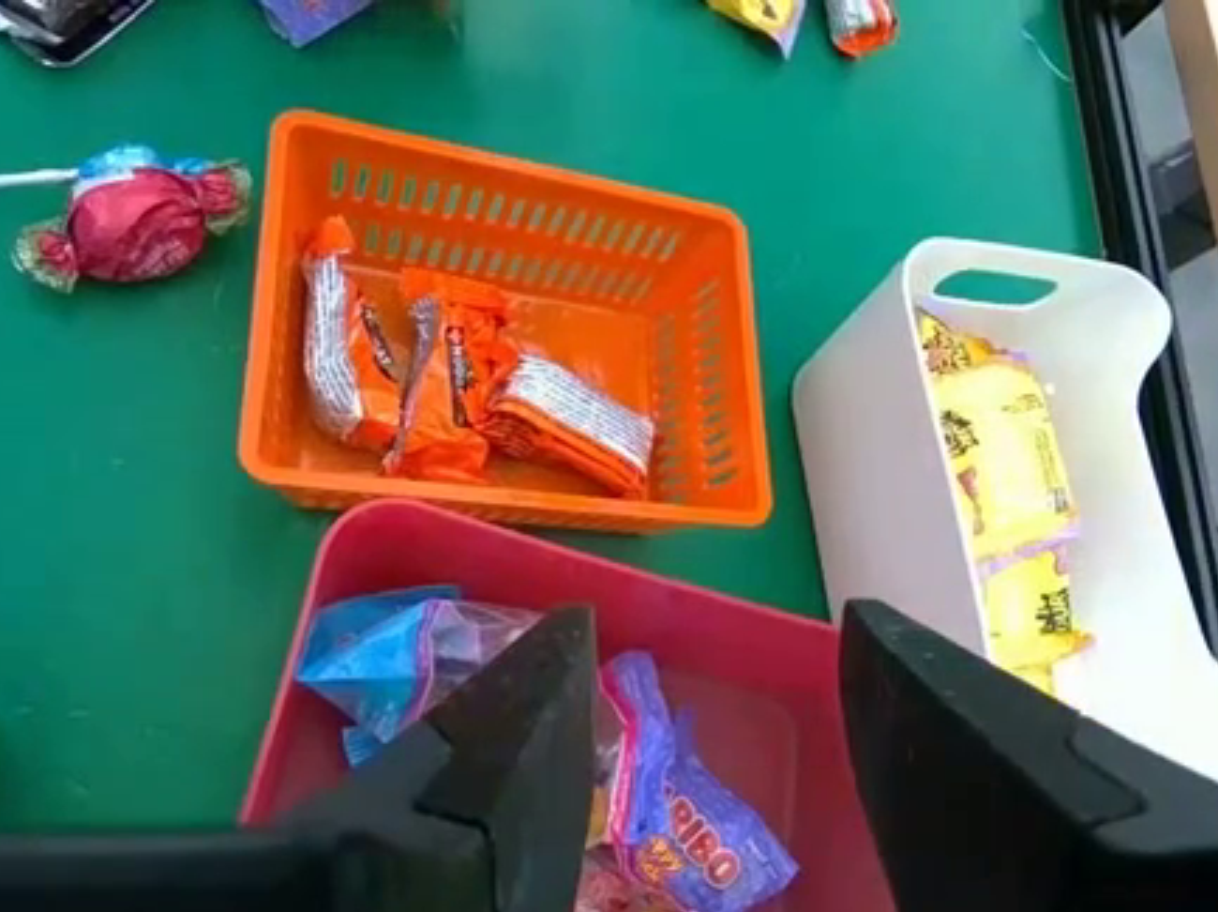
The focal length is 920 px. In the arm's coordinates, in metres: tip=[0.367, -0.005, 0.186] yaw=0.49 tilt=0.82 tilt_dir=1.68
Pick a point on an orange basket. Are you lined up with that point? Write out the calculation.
Orange basket: pixel (614, 257)
Going straight down, the gripper lands at: (427, 789)
Error right in the picture ≈ 0.045 m
Error up in the picture ≈ 0.178 m
Picture right, in the arm's axes = (cos(yaw), sin(yaw)) = (cos(0.49), sin(0.49)) = (0.882, 0.471)
Picture up, in the arm's axes = (-sin(yaw), cos(yaw)) = (-0.471, 0.882)
Move = error right × picture right + error up × picture up = 0.045 × (0.882, 0.471) + 0.178 × (-0.471, 0.882) = (-0.044, 0.178) m
Goal = tip + move = (0.367, -0.005) + (-0.044, 0.178) = (0.323, 0.173) m
Length of the move = √((-0.044)² + 0.178²) = 0.183 m
Lined up (within 0.02 m)? 0.183 ≥ 0.02, so no
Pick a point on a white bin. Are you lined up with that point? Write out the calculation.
White bin: pixel (1146, 679)
Going straight down, the gripper lands at: (427, 789)
Error right in the picture ≈ 0.268 m
Error up in the picture ≈ 0.046 m
Picture right, in the arm's axes = (cos(yaw), sin(yaw)) = (cos(0.49), sin(0.49)) = (0.882, 0.471)
Picture up, in the arm's axes = (-sin(yaw), cos(yaw)) = (-0.471, 0.882)
Move = error right × picture right + error up × picture up = 0.268 × (0.882, 0.471) + 0.046 × (-0.471, 0.882) = (0.215, 0.167) m
Goal = tip + move = (0.367, -0.005) + (0.215, 0.167) = (0.582, 0.162) m
Length of the move = √(0.215² + 0.167²) = 0.272 m
Lined up (within 0.02 m)? 0.272 ≥ 0.02, so no
